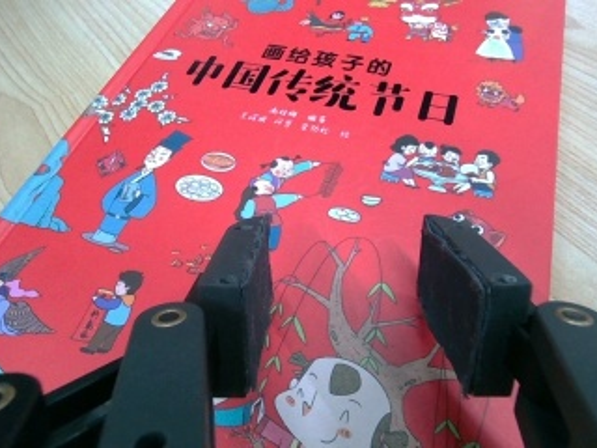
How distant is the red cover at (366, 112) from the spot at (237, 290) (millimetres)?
101 mm.
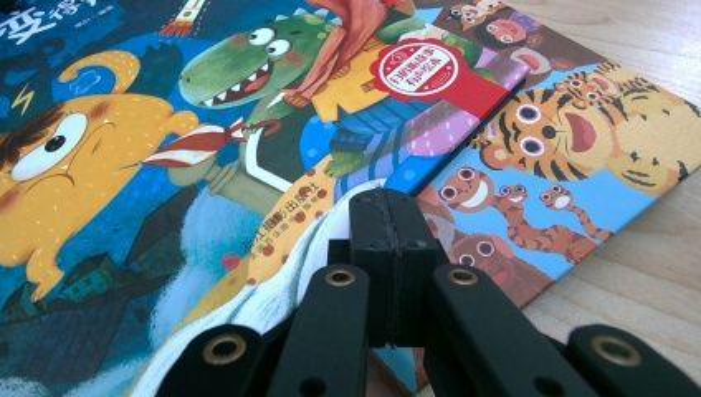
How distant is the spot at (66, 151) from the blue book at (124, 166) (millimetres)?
31 mm.
